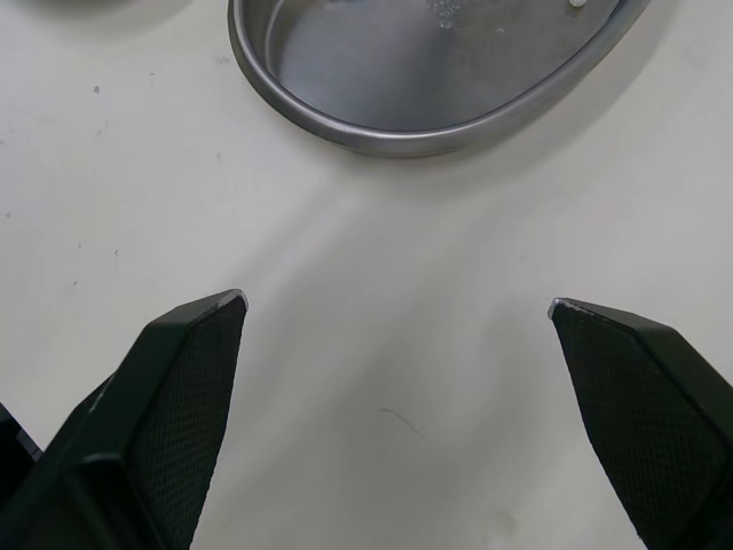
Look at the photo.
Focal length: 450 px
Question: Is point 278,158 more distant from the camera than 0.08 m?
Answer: yes

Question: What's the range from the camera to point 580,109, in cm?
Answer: about 15.4 cm

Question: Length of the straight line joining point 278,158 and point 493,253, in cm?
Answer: about 8.5 cm

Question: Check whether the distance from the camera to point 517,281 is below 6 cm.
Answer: no

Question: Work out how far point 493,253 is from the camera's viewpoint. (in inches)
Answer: about 5.9 in

